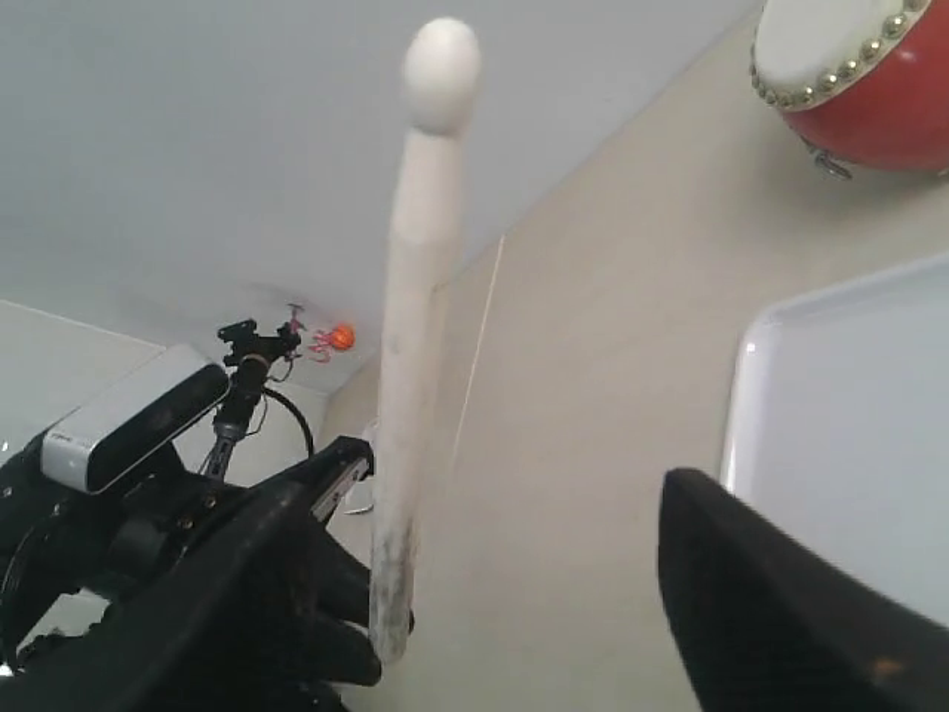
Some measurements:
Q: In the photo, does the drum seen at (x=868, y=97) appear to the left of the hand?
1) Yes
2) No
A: 2
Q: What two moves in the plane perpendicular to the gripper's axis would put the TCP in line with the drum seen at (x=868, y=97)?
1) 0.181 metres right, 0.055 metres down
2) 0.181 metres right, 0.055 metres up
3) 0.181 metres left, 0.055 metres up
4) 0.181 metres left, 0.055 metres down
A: 2
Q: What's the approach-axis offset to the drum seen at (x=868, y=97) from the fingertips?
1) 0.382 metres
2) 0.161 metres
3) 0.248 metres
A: 3
